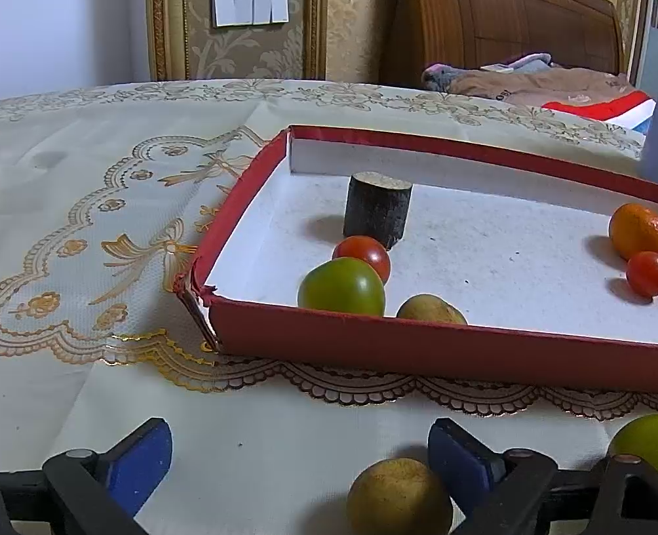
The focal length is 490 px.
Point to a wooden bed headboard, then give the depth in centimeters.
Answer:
[496,4], 129.7 centimeters

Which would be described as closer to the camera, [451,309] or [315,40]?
[451,309]

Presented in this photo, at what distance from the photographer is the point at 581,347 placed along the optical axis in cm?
16.3

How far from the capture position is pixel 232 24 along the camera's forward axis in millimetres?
864

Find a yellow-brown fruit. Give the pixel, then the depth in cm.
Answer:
[398, 506], 11.3 cm

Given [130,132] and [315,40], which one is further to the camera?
[315,40]

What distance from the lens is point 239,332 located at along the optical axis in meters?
0.175

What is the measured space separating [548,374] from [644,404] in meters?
0.056

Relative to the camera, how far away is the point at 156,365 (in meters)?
0.181

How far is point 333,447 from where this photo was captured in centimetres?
15.7

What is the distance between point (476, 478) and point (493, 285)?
15.4 cm

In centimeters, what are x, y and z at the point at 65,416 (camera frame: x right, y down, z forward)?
(-9.7, 5.4, 15.6)

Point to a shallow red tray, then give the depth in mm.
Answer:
(503, 349), 167 mm

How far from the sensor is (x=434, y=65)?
3.681ft

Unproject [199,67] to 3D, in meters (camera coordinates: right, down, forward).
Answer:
(-0.242, -0.389, 0.867)

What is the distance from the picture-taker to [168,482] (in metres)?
0.140

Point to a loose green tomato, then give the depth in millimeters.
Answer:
(653,444), 128 millimeters

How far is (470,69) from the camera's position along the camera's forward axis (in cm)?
126.2

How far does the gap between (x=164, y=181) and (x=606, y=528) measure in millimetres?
327

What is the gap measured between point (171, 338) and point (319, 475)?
0.086 m

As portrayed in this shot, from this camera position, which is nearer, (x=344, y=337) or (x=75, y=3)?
(x=344, y=337)
